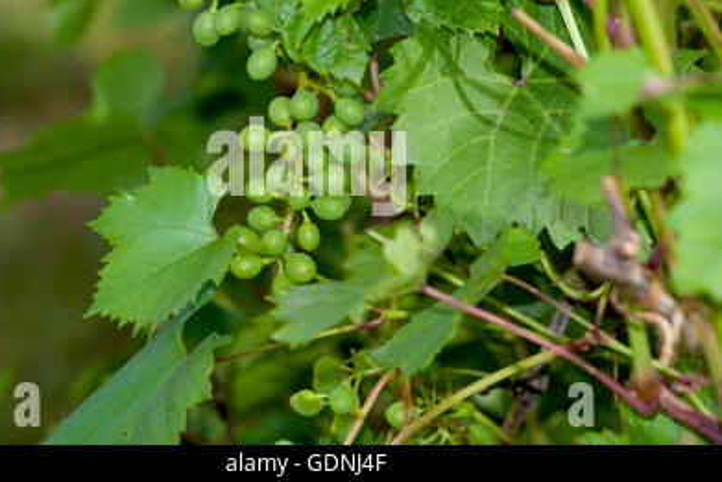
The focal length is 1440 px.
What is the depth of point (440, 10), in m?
0.628
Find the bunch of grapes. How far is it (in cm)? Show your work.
Position in the image: (290, 198)
Edges: (272, 292), (316, 93)
Apparent size = √((316 − 272)² + (292 − 93)²) = 204 px
True size ≈ 9.1 cm
Distance from the camera = focal length × true size ÷ apparent size = 1440 × 9.1 ÷ 204 = 64.2 cm
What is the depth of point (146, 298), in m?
0.633
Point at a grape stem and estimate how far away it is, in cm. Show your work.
Position in the image: (368, 407)
Edges: (344, 444), (392, 370)
Apparent size = √((392 − 344)² + (444 − 370)²) = 88 px
True size ≈ 3.8 cm
Distance from the camera = focal length × true size ÷ apparent size = 1440 × 3.8 ÷ 88 = 62.2 cm
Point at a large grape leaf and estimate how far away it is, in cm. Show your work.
Position in the image: (473, 130)
Edges: (416, 36), (538, 229)
Apparent size = √((538 − 416)² + (229 − 36)²) = 228 px
True size ≈ 10.2 cm
Distance from the camera = focal length × true size ÷ apparent size = 1440 × 10.2 ÷ 228 = 64.4 cm
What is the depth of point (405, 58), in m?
0.642
